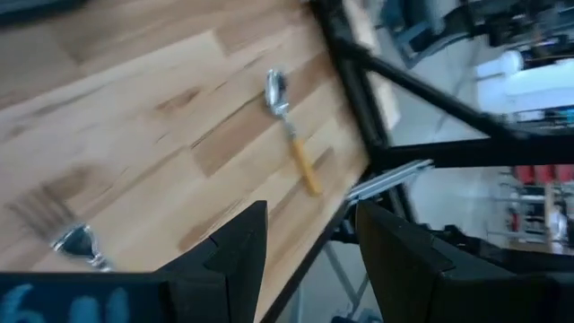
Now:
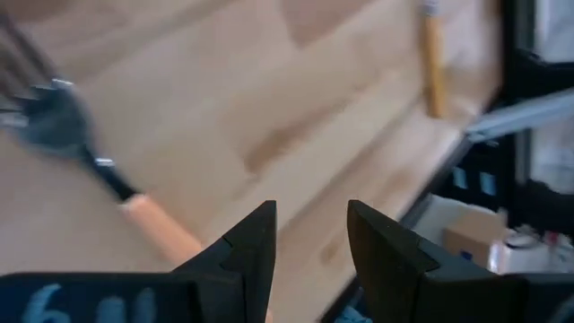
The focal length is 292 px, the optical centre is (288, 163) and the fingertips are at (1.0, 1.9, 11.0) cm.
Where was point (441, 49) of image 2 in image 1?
[307, 155]
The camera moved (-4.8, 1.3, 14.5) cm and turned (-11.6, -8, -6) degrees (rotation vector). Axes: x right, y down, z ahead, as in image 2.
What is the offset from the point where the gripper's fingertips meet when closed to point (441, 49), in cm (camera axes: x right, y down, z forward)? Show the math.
In image 1: (307, 155)
Lens distortion: small
Corrected for the turn = (307, 155) rotated by (11.6, 8, 6) degrees = (354, 98)
Parallax in x = 354 - 441 = -87 px
Pixels from centre = 354 - 288 = 66 px
Depth = (focal length * move right - pixels from centre * move ahead) / parallax = (292 * (-4.8) - 66 * 14.5) / (-87) = (-1401.6 - 957) / (-87) = -2358.6 / (-87) = 27.1 cm
Right of the camera: about 14.4 cm
Down from the camera: about -10.7 cm
Offset = (right, down, depth) - fingertips = (14.4, -10.7, 27.1) - (1.0, 1.9, 11.0) = (13.4, -12.6, 16.1) cm
If I closed now, would that point be between the fingertips? no
